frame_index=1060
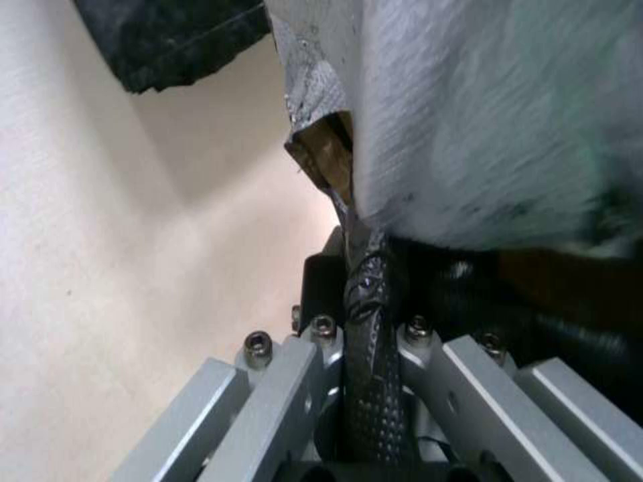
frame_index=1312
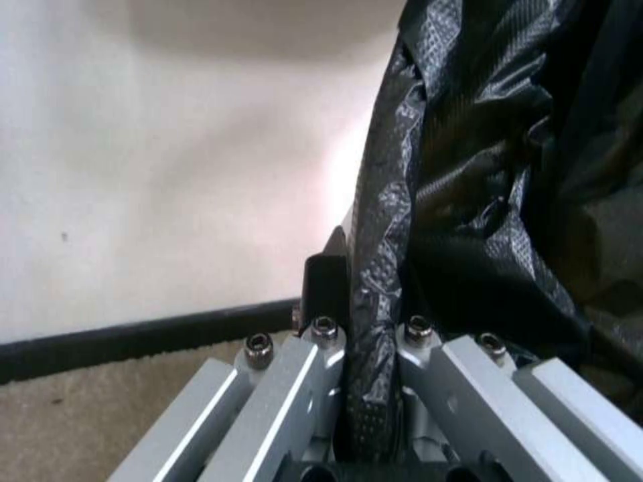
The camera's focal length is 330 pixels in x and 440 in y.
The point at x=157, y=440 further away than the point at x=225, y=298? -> No
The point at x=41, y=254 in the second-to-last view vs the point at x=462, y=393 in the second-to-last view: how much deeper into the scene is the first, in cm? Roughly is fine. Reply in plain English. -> The point at x=41, y=254 in the second-to-last view is 13 cm farther back.
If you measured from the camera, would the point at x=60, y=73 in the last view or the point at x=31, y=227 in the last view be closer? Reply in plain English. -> That would be the point at x=60, y=73 in the last view.
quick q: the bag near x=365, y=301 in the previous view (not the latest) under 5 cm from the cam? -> No
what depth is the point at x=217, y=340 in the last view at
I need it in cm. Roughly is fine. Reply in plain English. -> Somewhere near 50 cm.
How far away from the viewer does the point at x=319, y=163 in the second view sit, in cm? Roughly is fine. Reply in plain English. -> Maybe 40 cm.
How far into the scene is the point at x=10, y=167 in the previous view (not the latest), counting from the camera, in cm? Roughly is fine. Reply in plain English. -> The depth is 19 cm.
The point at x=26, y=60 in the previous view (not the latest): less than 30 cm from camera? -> Yes
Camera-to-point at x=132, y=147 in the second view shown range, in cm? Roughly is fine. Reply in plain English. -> 30 cm or so.
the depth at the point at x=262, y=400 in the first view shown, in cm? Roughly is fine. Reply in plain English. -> Depth: 8 cm.
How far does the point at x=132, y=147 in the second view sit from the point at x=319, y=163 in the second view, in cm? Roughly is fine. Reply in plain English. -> ~20 cm
